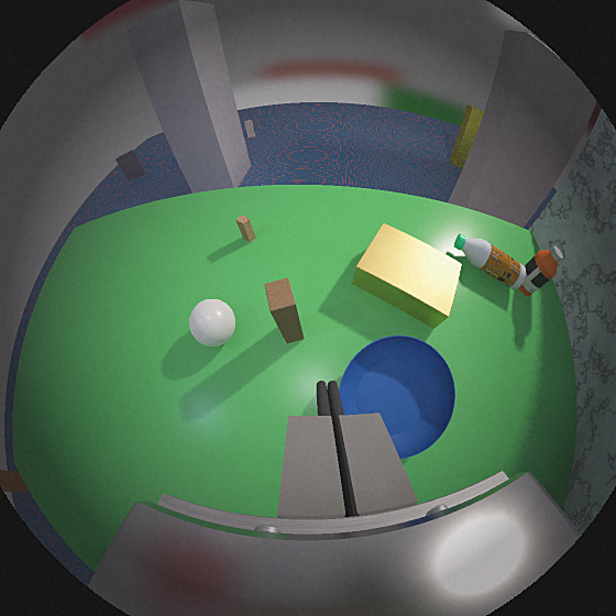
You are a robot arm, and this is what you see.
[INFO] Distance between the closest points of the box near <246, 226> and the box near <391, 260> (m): 0.20
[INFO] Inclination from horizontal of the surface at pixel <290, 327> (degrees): 90
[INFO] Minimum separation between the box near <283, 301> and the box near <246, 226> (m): 0.17
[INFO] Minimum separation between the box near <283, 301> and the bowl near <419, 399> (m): 0.07
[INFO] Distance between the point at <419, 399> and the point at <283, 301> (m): 0.22
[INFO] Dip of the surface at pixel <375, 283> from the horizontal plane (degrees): 89
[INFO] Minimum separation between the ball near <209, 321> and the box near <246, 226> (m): 0.14
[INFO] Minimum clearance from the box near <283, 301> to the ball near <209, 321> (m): 0.06
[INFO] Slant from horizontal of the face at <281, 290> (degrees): 0
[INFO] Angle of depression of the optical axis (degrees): 65
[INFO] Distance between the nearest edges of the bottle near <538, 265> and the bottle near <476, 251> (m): 0.02
